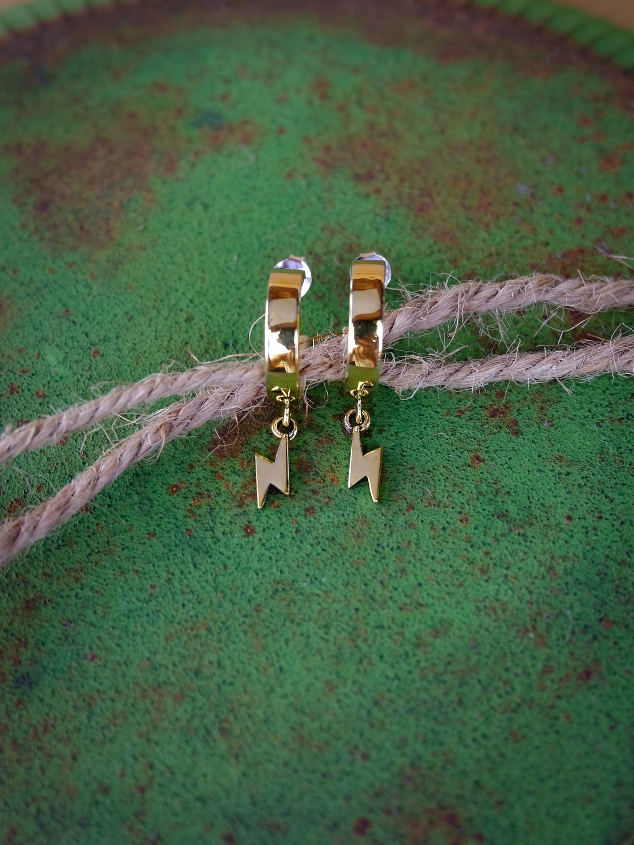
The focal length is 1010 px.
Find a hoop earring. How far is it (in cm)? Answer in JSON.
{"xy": [282, 367], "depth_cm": 9.9}
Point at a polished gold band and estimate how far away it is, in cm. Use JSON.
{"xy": [364, 324], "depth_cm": 9.8}
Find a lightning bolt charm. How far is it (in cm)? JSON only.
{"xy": [272, 472], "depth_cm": 10.2}
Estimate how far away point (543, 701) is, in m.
0.10
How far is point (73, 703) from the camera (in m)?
0.10
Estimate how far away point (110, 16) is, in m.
0.14
